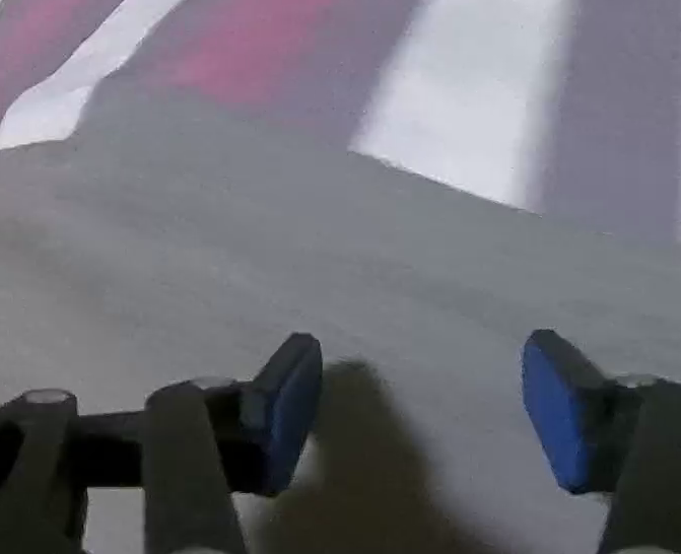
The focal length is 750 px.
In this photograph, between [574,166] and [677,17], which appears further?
[677,17]

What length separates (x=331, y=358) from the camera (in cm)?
16.5

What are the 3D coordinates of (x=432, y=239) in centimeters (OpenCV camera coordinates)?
(2.3, -0.9, 18.4)

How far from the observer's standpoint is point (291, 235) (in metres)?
0.196

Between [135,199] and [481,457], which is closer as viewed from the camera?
[481,457]

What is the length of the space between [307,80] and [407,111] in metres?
0.050

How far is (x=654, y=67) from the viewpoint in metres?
0.212

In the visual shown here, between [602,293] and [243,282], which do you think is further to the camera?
[243,282]

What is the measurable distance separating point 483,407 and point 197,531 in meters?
0.089

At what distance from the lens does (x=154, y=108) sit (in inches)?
11.13

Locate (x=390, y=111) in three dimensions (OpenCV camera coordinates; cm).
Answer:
(1.6, -5.3, 23.8)

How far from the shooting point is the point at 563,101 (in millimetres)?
214

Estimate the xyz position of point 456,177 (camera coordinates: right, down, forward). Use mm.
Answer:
(32, -28, 208)

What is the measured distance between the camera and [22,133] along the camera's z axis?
31.4 cm

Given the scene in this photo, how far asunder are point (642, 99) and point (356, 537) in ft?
0.486

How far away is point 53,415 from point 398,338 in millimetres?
87

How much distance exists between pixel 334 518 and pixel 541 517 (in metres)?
0.039

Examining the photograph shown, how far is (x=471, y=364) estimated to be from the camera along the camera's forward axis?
0.153 meters

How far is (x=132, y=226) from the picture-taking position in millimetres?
236

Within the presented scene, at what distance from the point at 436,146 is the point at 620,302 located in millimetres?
82

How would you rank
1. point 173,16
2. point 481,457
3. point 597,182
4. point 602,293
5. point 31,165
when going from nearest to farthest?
point 481,457 → point 602,293 → point 597,182 → point 31,165 → point 173,16

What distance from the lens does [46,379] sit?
19.1 centimetres

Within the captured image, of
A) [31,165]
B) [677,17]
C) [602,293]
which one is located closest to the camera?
[602,293]
